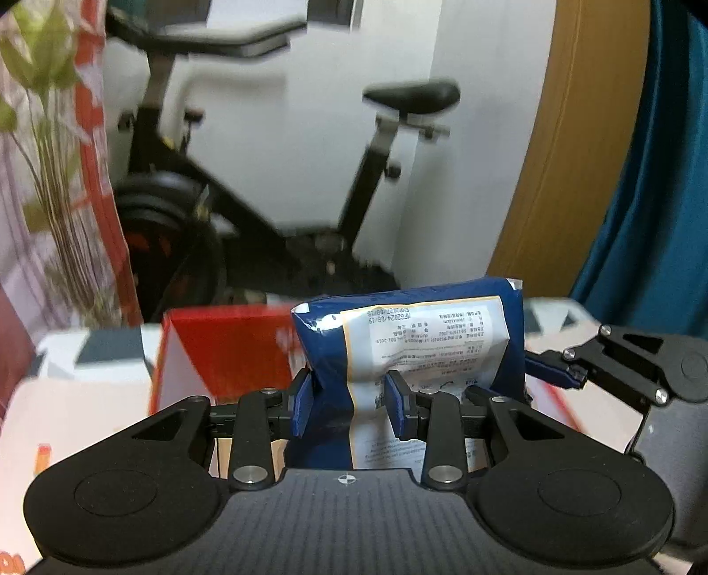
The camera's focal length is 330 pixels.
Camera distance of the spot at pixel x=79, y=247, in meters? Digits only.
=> 0.437
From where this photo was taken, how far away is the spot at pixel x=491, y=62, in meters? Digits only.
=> 0.626
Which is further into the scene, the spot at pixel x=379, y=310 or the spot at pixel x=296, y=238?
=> spot at pixel x=296, y=238
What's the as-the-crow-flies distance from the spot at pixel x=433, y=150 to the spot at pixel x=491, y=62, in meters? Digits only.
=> 0.380
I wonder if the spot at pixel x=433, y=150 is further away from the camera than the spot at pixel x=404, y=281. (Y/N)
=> N
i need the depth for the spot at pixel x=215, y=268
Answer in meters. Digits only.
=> 0.846
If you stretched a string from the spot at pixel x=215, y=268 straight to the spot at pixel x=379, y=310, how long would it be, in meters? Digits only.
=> 0.804
